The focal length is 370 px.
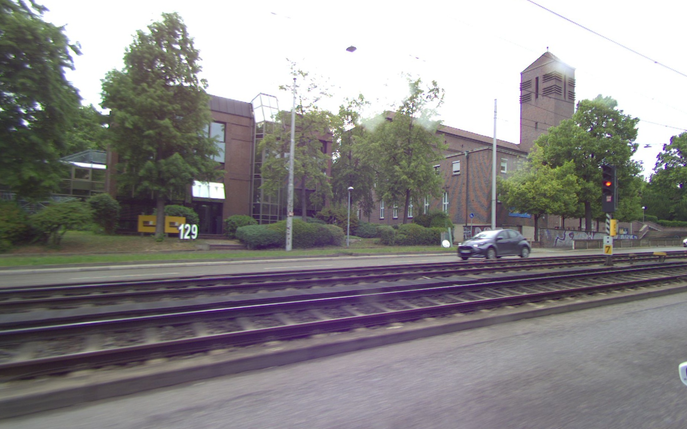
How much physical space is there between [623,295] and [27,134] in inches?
915

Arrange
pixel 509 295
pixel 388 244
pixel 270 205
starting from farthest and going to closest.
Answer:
pixel 270 205
pixel 388 244
pixel 509 295

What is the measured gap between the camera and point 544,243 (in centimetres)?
3189

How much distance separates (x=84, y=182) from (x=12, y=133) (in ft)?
46.7

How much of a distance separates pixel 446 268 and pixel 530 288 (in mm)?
2596

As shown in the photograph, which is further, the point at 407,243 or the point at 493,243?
the point at 407,243

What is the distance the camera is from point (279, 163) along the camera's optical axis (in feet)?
82.4

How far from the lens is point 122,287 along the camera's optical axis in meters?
8.15

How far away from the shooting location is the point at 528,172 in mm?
34250

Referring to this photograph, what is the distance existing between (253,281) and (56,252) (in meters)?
14.1

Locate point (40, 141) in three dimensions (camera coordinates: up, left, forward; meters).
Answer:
(3.54, 15.28, 18.45)

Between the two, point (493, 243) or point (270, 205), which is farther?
point (270, 205)

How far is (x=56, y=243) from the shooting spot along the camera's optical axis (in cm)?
1810

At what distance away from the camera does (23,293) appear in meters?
7.39

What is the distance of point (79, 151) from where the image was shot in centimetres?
4000

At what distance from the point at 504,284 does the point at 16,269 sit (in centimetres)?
1613

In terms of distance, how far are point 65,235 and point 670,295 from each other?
86.1 feet

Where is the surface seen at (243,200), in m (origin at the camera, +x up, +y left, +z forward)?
(1.11, 8.35, 30.67)

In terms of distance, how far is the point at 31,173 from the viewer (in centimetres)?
1729

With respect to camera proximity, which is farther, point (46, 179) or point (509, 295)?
point (46, 179)

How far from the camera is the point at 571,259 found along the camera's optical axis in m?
14.5

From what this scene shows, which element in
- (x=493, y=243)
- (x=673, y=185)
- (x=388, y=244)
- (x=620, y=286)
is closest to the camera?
(x=620, y=286)

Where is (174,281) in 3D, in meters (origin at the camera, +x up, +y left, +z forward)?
(-1.54, 4.05, 8.73)
